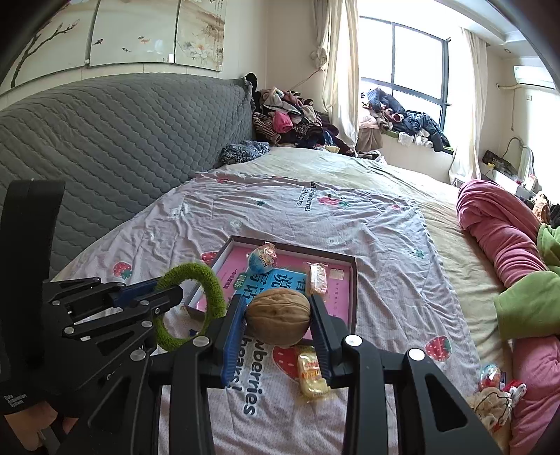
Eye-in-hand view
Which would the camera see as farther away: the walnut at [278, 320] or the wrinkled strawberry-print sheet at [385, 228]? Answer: The wrinkled strawberry-print sheet
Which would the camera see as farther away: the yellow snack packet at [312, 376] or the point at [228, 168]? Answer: The point at [228, 168]
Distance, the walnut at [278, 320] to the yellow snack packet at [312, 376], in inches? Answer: ~8.9 in
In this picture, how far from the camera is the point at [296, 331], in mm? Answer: ~103 mm
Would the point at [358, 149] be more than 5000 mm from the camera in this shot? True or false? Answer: False
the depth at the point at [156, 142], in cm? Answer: ~74.7 cm
